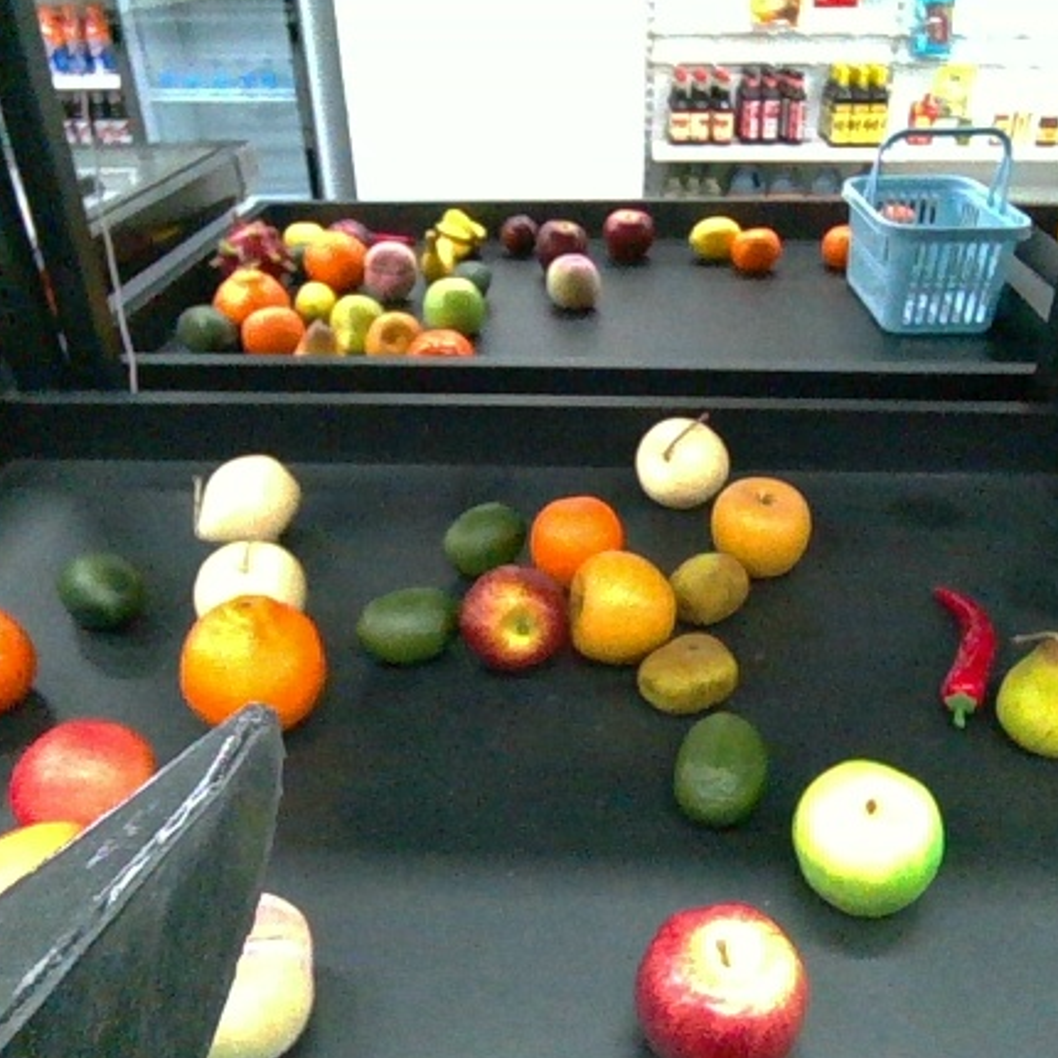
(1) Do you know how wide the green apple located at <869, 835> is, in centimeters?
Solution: 8.0 cm
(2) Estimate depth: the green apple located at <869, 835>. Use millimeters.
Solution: 532 mm
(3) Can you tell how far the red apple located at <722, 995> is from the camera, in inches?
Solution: 17.5 in
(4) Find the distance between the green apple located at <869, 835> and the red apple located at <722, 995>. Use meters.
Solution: 0.134 m
